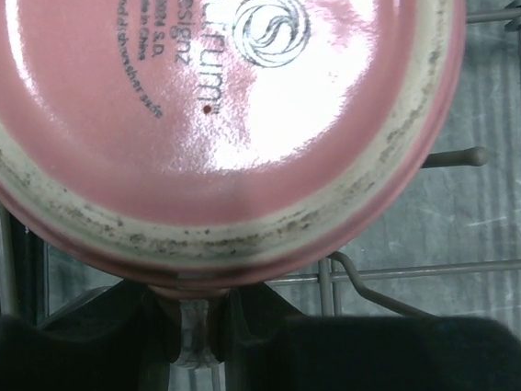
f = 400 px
distance from fingertips to the mug at [194, 101] in cm? Return JSON. -> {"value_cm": 9.0}
